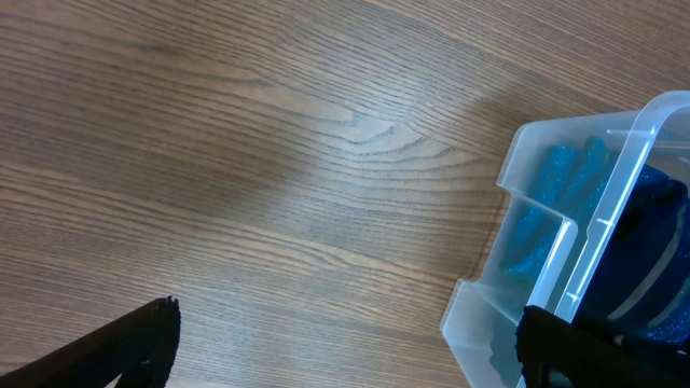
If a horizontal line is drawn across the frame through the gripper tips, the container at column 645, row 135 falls above it.
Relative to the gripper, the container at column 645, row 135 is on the right.
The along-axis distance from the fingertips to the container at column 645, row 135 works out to 0.126 m.
